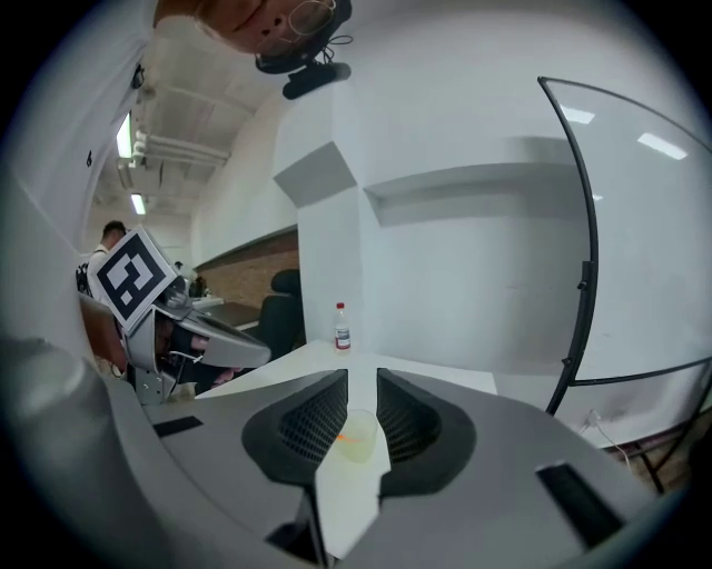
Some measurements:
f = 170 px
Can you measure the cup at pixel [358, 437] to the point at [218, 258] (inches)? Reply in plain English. The estimated distance from the point at [218, 258] to the cup at pixel [358, 437] is 117.7 inches.
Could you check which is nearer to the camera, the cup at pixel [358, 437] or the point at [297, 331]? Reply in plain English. From the camera's viewpoint, the closer of the cup at pixel [358, 437] and the point at [297, 331] is the cup at pixel [358, 437].
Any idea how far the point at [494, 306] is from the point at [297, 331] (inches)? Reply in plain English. The direct distance between the point at [494, 306] and the point at [297, 331] works out to 40.6 inches.
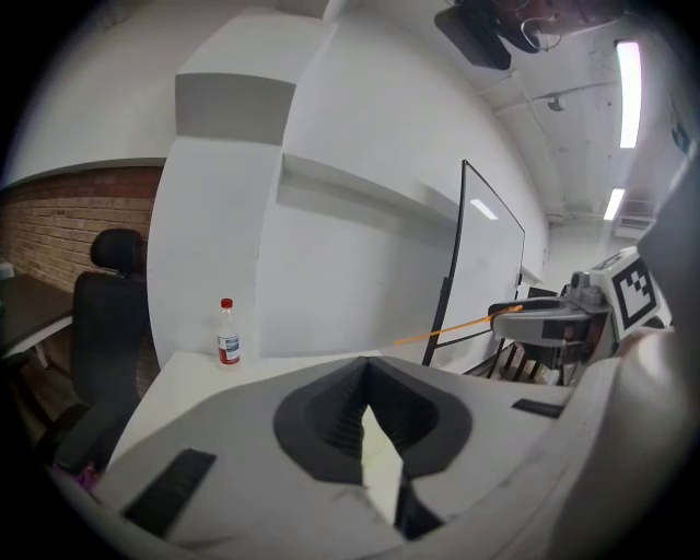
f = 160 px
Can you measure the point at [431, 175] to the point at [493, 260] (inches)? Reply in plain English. The estimated distance from the point at [493, 260] to the point at [431, 175] is 23.3 inches.
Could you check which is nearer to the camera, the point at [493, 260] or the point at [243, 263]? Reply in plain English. From the camera's viewpoint, the closer of the point at [493, 260] and the point at [243, 263] is the point at [243, 263].
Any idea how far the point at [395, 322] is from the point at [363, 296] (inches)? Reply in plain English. The direct distance between the point at [395, 322] and the point at [363, 296] works out to 10.9 inches.
